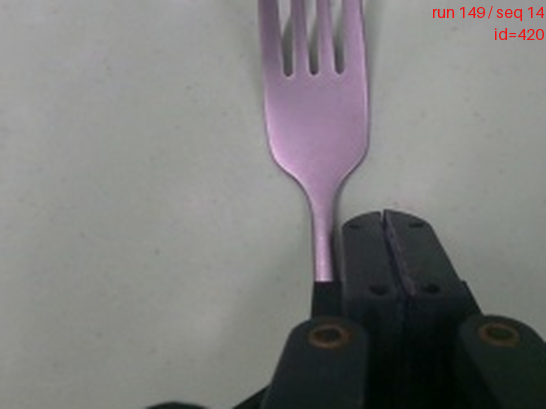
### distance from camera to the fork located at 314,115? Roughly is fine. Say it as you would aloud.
One hundred eighteen millimetres

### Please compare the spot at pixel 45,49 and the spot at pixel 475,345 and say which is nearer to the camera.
The spot at pixel 475,345

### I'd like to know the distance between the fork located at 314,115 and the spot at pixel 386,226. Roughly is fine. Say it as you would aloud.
Thirty-seven millimetres

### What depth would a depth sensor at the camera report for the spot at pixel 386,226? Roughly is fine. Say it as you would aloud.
Ninety-four millimetres

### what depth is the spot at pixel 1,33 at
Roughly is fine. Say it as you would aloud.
One hundred thirty-three millimetres

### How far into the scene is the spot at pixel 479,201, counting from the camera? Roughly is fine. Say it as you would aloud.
One hundred eleven millimetres

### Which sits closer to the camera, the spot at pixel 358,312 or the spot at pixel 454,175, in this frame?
The spot at pixel 358,312

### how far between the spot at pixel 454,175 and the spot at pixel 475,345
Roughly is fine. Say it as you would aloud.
Fifty-six millimetres

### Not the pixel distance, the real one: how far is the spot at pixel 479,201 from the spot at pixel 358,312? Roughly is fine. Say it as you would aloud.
Fifty-three millimetres

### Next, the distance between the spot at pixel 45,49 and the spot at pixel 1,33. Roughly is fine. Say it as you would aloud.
Twelve millimetres

